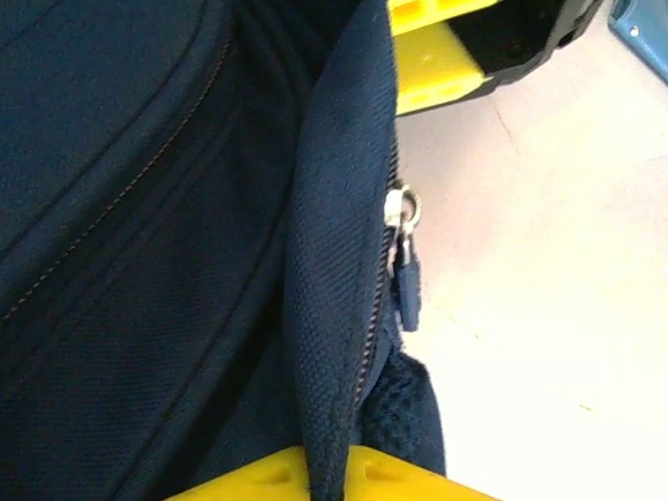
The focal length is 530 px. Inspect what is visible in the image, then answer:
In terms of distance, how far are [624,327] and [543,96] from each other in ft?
0.499

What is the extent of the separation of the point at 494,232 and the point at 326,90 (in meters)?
0.199

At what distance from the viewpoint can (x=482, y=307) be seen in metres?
0.257

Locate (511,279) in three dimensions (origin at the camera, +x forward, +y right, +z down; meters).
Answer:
(0.274, 0.091, 0.015)

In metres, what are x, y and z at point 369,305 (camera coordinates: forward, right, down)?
(0.083, 0.006, 0.009)

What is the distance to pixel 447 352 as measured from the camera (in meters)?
0.237

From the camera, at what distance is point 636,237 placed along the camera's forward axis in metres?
0.347

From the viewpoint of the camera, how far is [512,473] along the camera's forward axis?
0.232 meters

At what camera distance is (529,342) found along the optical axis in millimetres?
265

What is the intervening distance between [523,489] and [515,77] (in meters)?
0.174

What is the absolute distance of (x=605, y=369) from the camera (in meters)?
0.287

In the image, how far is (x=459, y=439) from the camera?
0.224 metres

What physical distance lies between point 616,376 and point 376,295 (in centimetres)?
26.0

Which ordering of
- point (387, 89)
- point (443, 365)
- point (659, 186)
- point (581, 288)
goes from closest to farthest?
point (387, 89), point (443, 365), point (581, 288), point (659, 186)

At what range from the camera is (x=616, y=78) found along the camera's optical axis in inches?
15.85

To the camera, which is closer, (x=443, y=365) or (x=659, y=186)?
(x=443, y=365)

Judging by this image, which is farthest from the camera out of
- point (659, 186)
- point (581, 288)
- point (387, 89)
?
point (659, 186)

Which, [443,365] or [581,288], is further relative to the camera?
[581,288]

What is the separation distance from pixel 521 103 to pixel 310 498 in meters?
0.311

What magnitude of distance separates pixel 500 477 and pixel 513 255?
112mm

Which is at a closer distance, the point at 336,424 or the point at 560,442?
the point at 336,424

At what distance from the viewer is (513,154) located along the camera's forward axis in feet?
1.017

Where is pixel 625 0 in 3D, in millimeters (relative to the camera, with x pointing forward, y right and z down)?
(426, 227, -195)
